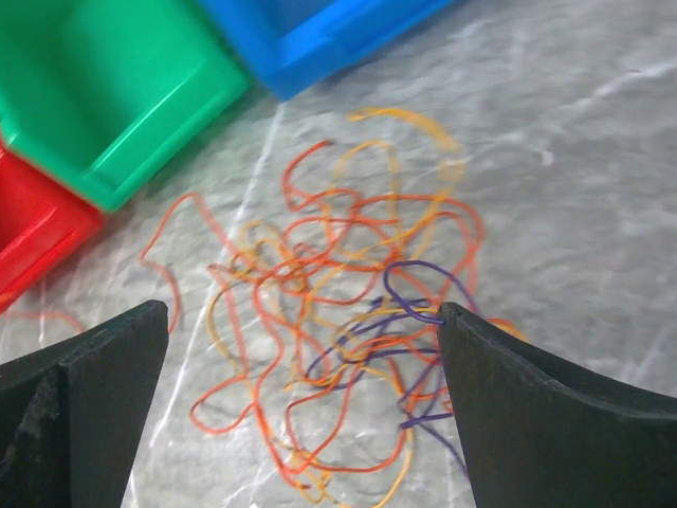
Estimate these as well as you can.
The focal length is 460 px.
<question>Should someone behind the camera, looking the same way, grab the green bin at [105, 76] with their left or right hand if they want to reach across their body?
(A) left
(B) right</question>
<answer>B</answer>
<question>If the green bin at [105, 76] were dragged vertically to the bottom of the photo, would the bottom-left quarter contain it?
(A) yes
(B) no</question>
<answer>A</answer>
